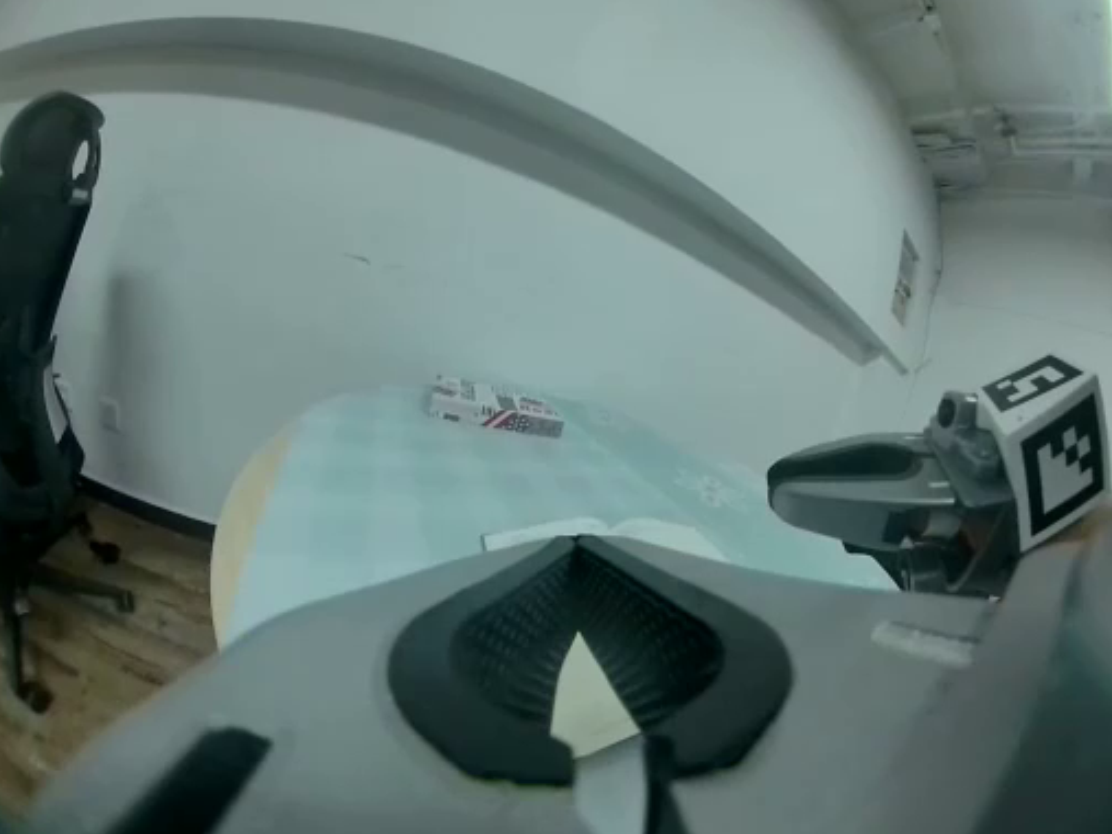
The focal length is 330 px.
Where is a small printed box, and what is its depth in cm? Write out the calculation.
Position in the image: (459, 402)
Edges: (430, 395), (562, 420)
Size in pixels = sqrt((562 - 430)^2 + (420 - 395)^2) = 134 px
Real size ≈ 25.0 cm
Depth = focal length * real size / size in pixels = 330 * 25.0 / 134 = 61.6 cm
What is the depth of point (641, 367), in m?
1.113
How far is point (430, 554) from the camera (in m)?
0.260
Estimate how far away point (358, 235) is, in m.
0.735
